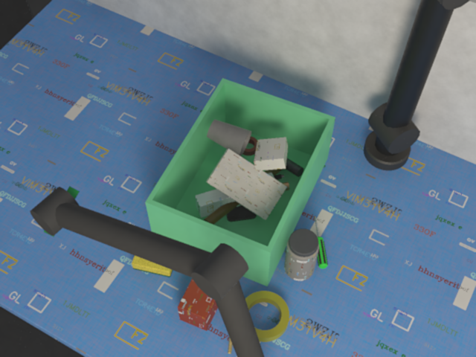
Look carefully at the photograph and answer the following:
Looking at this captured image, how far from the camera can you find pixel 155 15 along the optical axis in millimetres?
1986

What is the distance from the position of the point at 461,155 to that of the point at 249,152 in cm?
55.2

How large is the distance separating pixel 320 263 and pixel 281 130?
36.9 cm

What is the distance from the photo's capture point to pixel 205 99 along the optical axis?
1889 millimetres

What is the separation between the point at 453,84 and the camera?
5.265 ft

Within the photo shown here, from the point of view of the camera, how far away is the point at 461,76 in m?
1.57

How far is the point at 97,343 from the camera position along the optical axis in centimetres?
150.3

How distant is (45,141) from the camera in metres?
1.81

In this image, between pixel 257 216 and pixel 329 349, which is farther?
pixel 257 216

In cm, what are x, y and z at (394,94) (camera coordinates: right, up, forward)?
(36.2, 19.3, 157.6)

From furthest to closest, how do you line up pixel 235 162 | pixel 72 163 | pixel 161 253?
pixel 72 163
pixel 235 162
pixel 161 253

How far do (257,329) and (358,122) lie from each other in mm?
661

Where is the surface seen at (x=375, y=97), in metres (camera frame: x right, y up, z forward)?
(0.359, 0.210, 1.774)

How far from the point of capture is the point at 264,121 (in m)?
1.75

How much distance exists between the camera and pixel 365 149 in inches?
69.38

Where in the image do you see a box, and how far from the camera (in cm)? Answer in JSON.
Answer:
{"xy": [271, 154], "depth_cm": 159.7}

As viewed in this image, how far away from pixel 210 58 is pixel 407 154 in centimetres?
62.9
